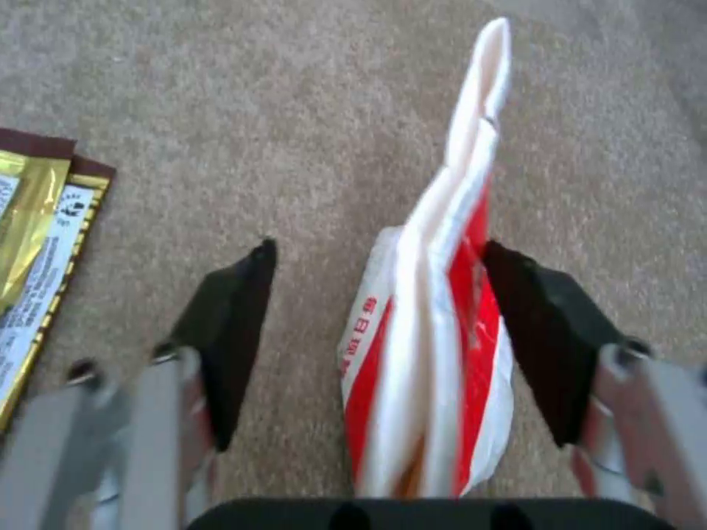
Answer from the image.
Out of the red-and-white wrapper at pixel (434, 324) and the surface at (302, 301), the one further from the camera is the surface at (302, 301).
The range from the camera to the surface at (660, 261) is two hundred twenty-four millimetres.
Seen from the camera, the surface at (317, 258) lies at a depth of one hundred seventy-eight millimetres.
Checking the surface at (264, 221) against the surface at (643, 383), the farther from the camera turns out to be the surface at (264, 221).
In this image, the depth of the surface at (565, 230) is roughly two hundred twenty millimetres.
The camera depth at the surface at (320, 66) is two hundred forty-two millimetres.
The straight-line distance between the surface at (264, 221) and the surface at (565, 230) is one hundred eighty millimetres.
